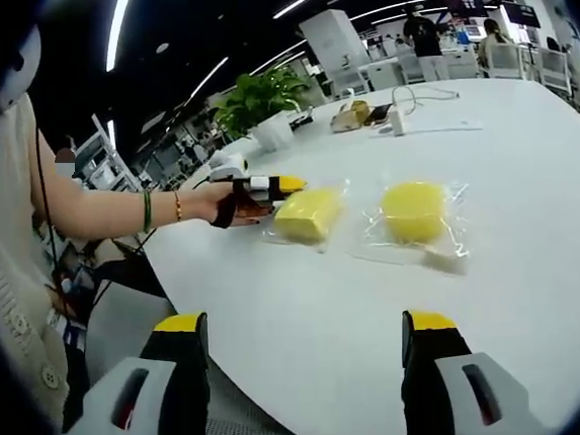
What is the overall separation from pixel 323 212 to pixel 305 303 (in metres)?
0.128

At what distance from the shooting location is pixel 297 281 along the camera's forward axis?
0.904 ft

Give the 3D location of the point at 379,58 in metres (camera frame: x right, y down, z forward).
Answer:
(2.117, -3.988, 3.848)

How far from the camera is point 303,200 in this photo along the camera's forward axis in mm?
337

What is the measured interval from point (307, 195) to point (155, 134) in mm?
6055

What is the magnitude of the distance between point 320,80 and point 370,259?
5435 mm

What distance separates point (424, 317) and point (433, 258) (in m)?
0.142

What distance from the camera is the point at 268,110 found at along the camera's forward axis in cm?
70.4

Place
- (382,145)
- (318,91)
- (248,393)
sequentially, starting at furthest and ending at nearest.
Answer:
(318,91) → (382,145) → (248,393)

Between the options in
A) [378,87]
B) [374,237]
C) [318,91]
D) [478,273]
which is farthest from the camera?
[318,91]

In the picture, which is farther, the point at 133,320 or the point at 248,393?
the point at 133,320

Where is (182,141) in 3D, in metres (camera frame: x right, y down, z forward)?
(-2.996, -2.113, 5.120)

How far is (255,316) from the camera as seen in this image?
0.869ft

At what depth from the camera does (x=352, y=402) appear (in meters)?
0.129

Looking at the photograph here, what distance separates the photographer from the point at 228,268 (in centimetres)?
38.1

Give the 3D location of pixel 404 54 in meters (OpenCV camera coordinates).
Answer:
(1.534, -2.304, 1.988)

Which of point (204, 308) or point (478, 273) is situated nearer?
point (478, 273)

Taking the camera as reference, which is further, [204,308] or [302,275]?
[204,308]

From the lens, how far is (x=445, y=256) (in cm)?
18.4

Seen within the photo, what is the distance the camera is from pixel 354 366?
0.512 feet

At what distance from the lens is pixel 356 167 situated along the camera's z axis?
0.417 metres

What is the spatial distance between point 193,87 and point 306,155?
568.3 cm

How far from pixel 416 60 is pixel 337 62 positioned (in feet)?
8.963
